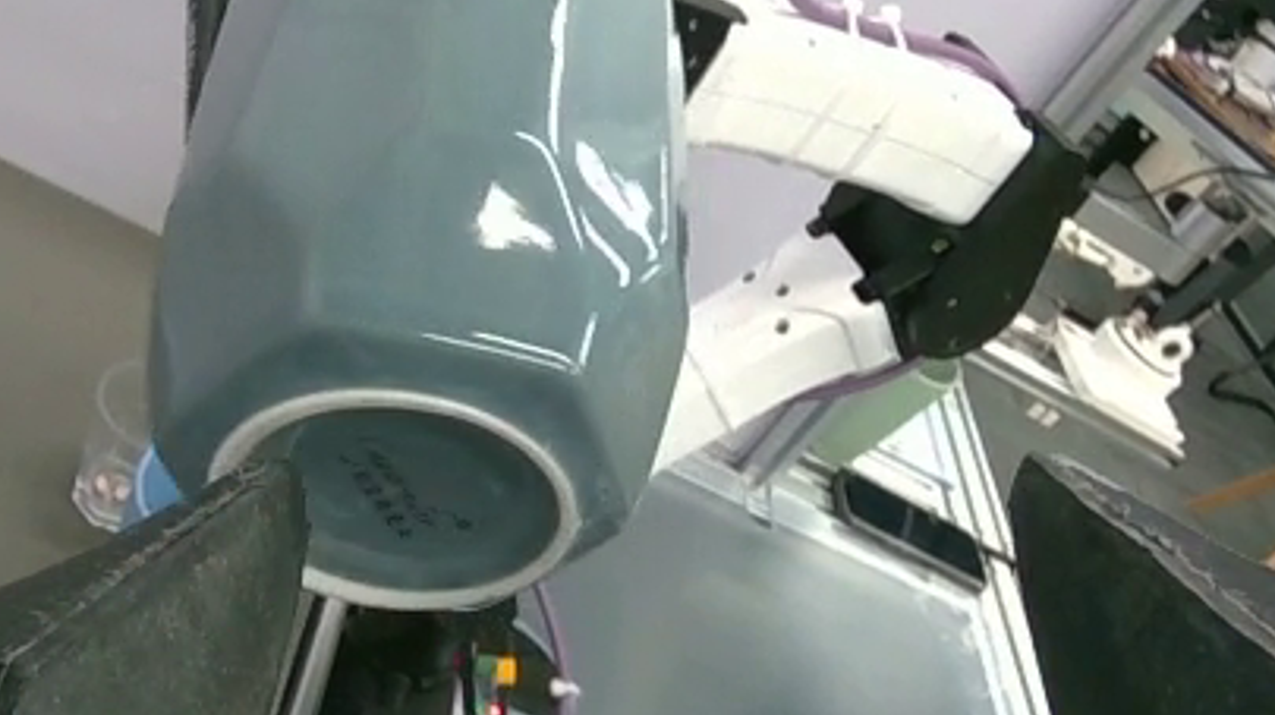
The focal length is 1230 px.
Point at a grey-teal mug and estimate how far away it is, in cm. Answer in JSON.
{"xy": [423, 285], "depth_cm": 14.2}
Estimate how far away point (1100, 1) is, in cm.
76.3
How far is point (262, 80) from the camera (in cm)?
16.5
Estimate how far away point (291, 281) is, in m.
0.14
